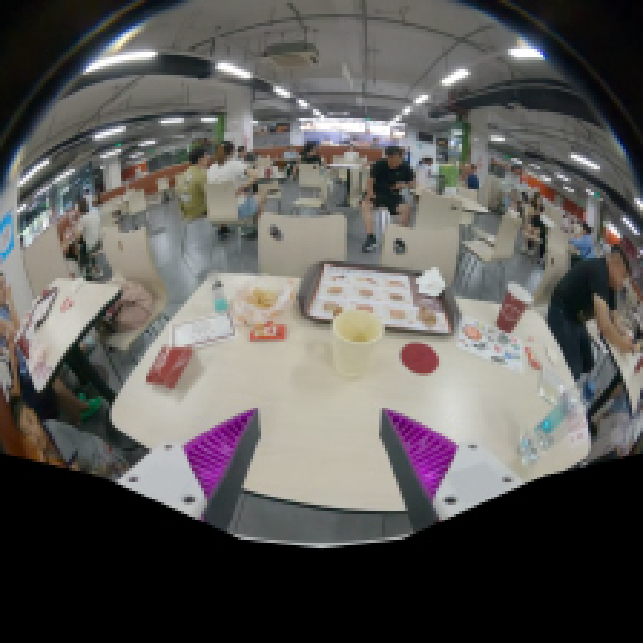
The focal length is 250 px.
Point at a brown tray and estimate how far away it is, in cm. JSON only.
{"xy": [305, 294], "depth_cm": 64.8}
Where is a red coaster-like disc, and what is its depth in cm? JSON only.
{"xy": [417, 357], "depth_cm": 52.2}
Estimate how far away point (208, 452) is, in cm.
9.1
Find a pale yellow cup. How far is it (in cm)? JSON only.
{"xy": [357, 334], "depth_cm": 49.6}
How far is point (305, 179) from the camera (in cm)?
314.8
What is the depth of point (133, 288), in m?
0.99
